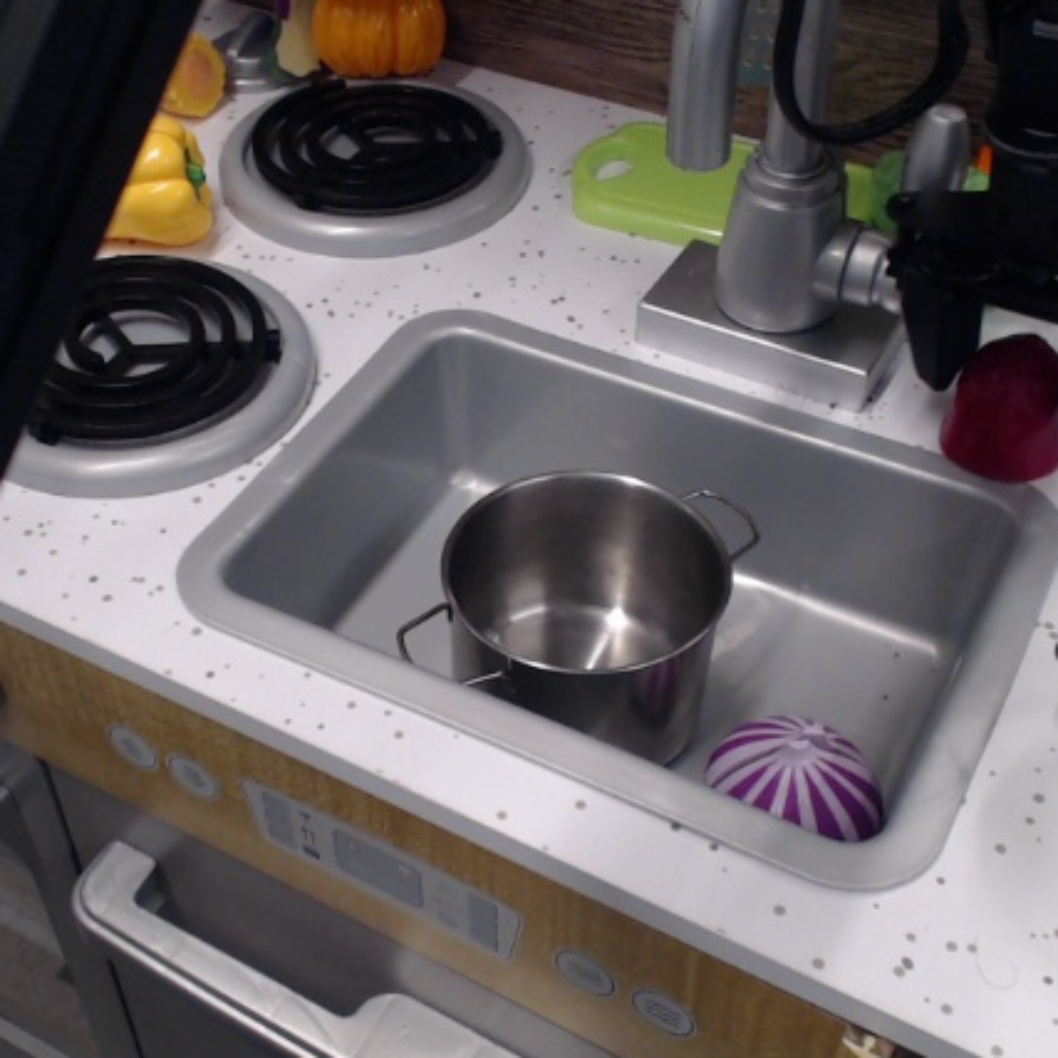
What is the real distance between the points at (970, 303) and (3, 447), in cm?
40.9
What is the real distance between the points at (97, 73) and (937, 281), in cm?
37.9
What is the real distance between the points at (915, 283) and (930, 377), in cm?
4.1
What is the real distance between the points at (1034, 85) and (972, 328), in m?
0.117
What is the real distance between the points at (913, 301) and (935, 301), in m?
0.009
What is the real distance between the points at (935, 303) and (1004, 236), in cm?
3.8
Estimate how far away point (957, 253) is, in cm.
50.1
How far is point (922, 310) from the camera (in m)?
0.504
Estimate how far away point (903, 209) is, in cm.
49.3
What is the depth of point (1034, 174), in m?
0.444
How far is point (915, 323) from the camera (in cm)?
51.0
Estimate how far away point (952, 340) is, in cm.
51.8
